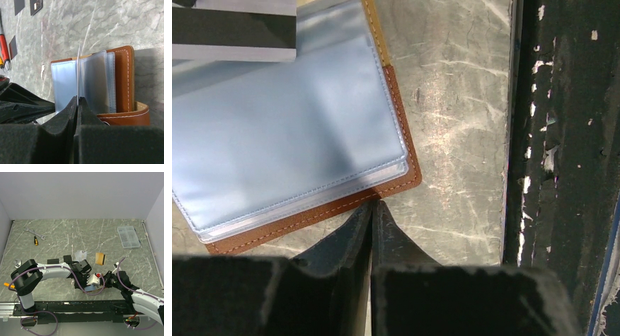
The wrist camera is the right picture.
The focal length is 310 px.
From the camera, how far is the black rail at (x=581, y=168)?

It's roughly 6.6 inches from the lens.

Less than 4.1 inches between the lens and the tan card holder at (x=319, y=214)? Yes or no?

no

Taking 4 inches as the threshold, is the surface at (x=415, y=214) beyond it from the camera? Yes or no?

yes

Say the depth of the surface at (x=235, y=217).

Close to 4.9 inches.

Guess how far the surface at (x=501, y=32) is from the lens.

The surface at (x=501, y=32) sits about 5.2 inches away.

